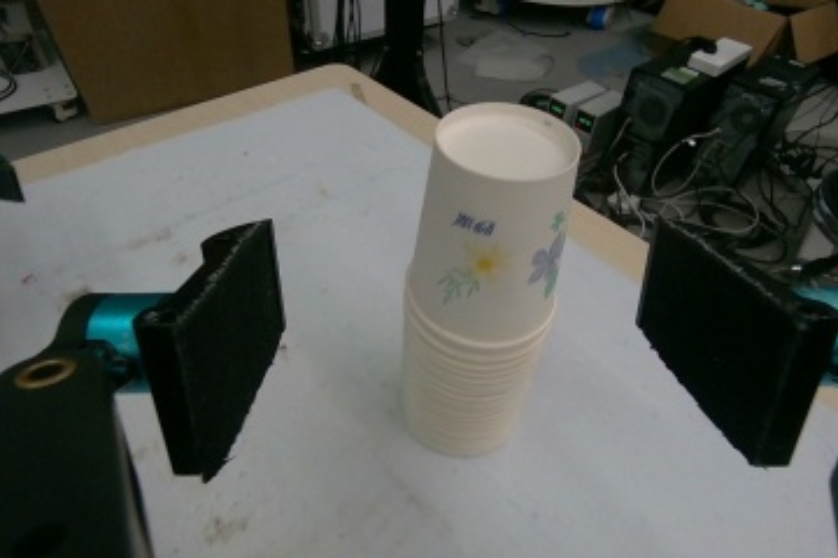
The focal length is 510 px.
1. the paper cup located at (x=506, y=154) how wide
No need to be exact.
Maybe 6 cm.
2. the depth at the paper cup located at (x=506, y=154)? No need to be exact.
About 18 cm from the camera.
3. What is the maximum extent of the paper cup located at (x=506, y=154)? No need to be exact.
It measures roughly 10 cm.
